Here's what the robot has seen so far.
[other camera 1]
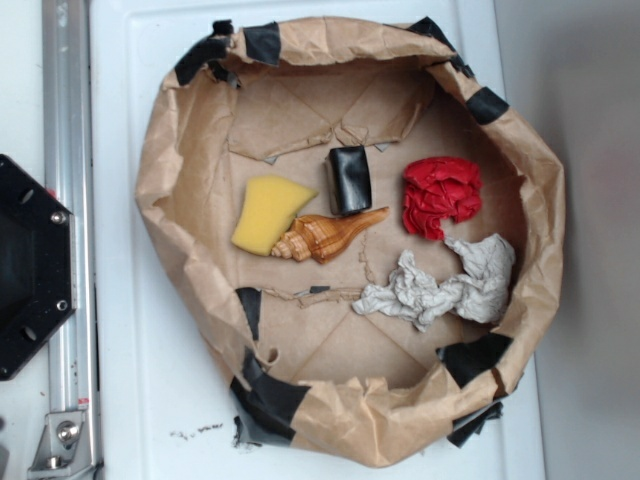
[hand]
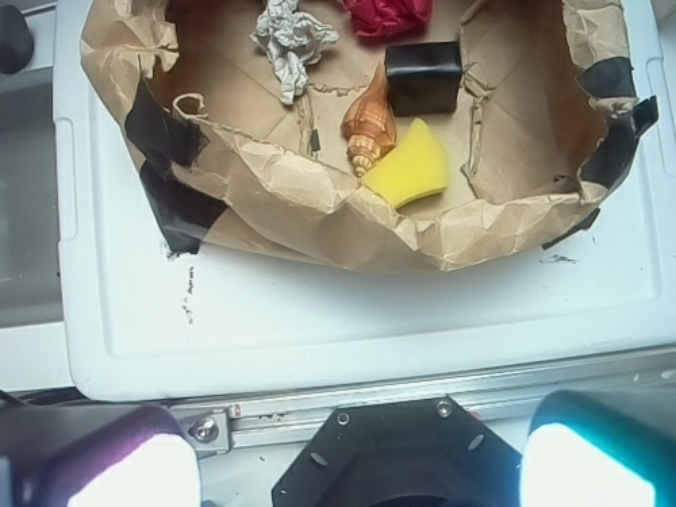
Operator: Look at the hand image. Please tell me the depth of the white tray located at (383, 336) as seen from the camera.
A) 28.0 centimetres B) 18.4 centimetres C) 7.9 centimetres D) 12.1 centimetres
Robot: A
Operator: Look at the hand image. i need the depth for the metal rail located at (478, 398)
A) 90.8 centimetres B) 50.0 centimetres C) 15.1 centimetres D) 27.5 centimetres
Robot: D
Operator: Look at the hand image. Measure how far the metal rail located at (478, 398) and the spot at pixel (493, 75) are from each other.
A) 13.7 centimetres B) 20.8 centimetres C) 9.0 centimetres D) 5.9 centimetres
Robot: B
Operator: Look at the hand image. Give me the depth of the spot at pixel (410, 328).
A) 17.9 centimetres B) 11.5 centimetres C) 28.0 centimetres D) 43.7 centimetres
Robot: C
